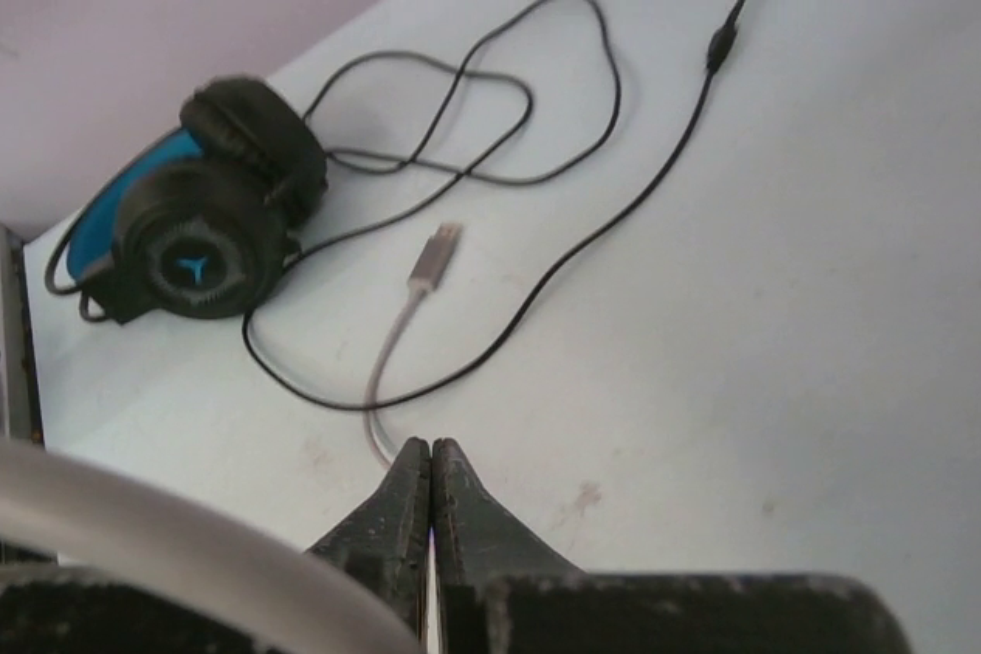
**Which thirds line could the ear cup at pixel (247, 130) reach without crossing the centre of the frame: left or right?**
left

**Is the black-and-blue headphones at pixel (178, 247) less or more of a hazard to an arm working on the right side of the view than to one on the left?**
less

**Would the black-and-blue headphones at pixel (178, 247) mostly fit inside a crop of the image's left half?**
yes

